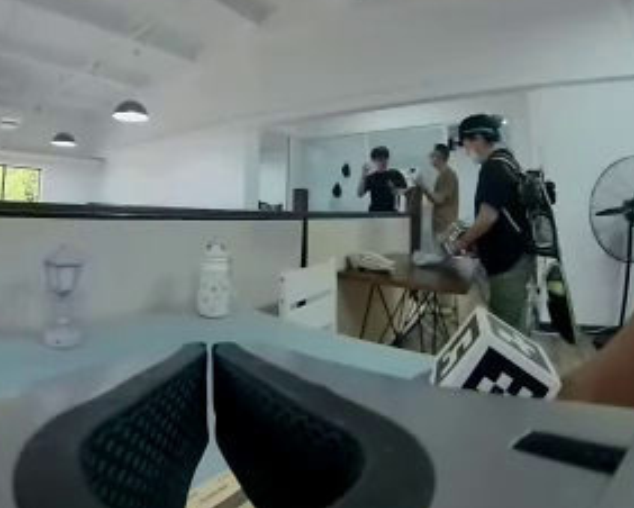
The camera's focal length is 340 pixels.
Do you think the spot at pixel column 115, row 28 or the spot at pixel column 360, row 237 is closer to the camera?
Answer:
The spot at pixel column 360, row 237 is closer to the camera.
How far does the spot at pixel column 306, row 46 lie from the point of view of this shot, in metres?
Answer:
Maybe 3.90 m.
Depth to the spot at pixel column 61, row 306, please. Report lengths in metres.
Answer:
Somewhere near 0.52 m.
